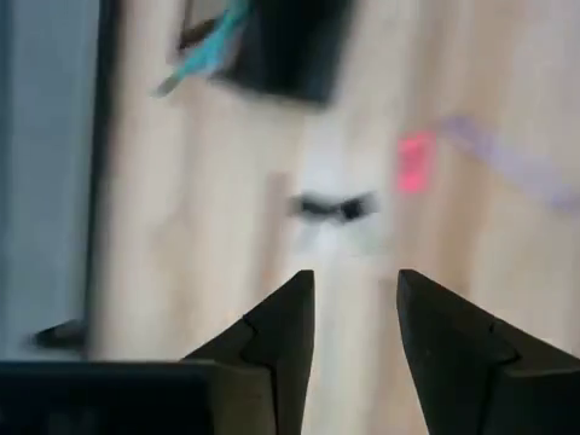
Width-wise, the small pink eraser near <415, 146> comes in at 2.7 centimeters.
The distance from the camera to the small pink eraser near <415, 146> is 35.6 centimeters.
